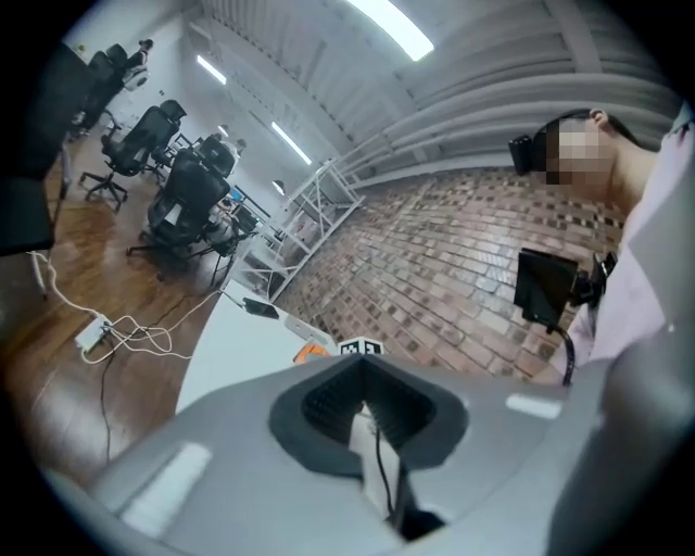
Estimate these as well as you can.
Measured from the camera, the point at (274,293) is 174 cm away.
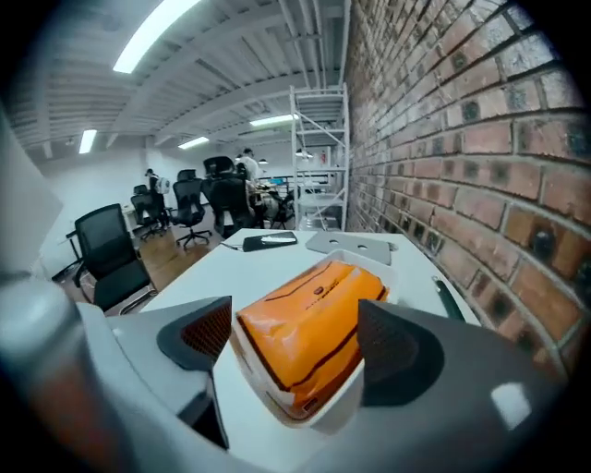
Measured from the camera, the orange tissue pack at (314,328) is 10 cm away.
